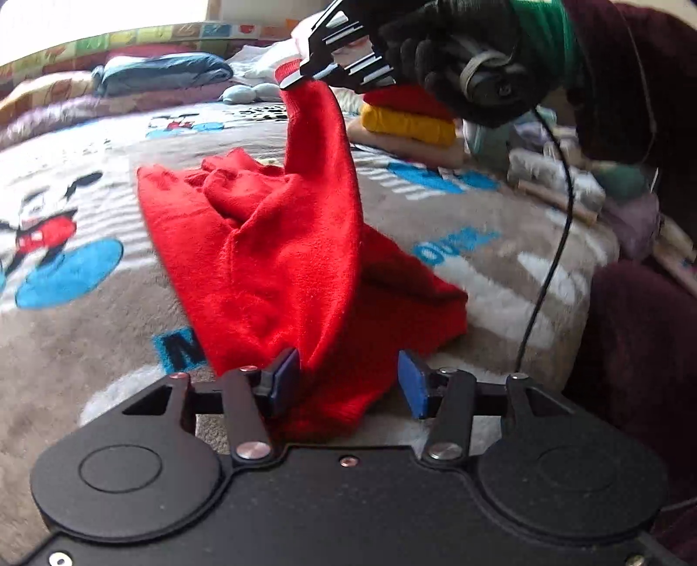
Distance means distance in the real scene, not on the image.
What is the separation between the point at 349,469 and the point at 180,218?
0.255 m

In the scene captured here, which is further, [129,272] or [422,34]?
[129,272]

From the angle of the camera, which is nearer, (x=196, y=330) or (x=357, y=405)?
(x=357, y=405)

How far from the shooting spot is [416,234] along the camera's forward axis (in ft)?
1.060

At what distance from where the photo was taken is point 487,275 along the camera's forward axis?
0.282 metres

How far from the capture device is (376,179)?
437 mm

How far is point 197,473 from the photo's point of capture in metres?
0.049

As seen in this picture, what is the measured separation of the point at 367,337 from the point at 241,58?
5.509 ft

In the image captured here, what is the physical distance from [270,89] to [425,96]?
2.458ft

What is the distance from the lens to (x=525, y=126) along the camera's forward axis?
586 mm

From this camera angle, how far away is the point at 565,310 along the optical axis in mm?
269

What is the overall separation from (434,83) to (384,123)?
0.409m

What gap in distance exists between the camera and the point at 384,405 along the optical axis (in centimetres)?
16.7

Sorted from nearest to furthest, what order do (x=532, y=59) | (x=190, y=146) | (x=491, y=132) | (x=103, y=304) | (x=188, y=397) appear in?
(x=188, y=397) → (x=532, y=59) → (x=103, y=304) → (x=190, y=146) → (x=491, y=132)

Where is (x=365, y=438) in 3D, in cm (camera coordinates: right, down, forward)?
(0.8, 7.9, 15.0)

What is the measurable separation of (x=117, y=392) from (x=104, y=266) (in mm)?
126

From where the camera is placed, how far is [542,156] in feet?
1.847

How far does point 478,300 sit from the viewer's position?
0.253m

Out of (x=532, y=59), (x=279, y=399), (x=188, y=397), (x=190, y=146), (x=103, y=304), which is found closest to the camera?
(x=188, y=397)

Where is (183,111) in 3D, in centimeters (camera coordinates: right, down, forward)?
(-53.5, -54.3, 83.8)

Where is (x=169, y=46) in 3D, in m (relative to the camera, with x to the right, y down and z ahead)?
(-0.882, -1.143, 1.089)

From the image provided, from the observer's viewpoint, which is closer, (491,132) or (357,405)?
(357,405)

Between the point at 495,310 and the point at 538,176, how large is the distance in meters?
0.407
